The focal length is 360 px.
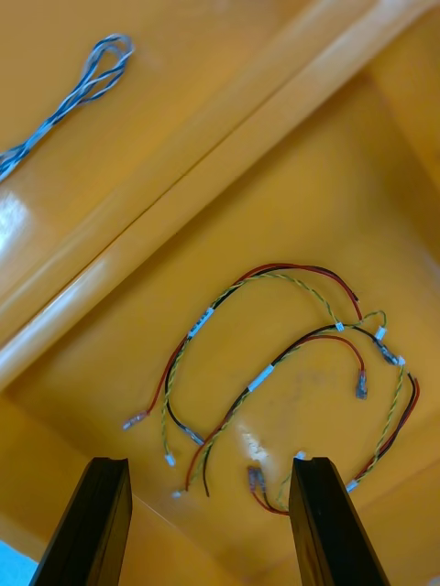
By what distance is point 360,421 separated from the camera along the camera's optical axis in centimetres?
26.6

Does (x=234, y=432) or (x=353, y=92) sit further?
(x=234, y=432)

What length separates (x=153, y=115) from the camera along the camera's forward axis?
0.197m

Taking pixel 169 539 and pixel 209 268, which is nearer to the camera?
pixel 209 268

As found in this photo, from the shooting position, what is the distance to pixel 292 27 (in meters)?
0.133

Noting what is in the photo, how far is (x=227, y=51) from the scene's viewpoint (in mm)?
190

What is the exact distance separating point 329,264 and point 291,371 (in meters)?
0.078

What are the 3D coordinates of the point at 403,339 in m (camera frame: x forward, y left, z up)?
(0.247, -0.132, -0.032)

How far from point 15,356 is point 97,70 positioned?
0.494 feet

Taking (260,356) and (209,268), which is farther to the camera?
(260,356)

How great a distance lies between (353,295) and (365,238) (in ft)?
0.122

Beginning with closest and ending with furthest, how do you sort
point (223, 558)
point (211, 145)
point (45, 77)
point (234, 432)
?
point (211, 145) < point (45, 77) < point (234, 432) < point (223, 558)

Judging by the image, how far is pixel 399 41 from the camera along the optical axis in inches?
7.65

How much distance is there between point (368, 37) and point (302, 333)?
164 millimetres

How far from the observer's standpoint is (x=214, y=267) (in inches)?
8.89

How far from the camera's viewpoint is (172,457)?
266mm

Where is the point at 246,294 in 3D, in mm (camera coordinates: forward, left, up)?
(232, -22, -1)

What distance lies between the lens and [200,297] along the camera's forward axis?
231mm

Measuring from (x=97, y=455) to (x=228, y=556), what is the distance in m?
0.147

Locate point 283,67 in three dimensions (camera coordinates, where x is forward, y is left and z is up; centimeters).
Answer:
(13.6, -2.7, 8.6)

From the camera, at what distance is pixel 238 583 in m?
0.309

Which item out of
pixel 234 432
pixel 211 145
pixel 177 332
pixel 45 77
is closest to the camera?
pixel 211 145

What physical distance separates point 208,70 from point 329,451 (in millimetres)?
269
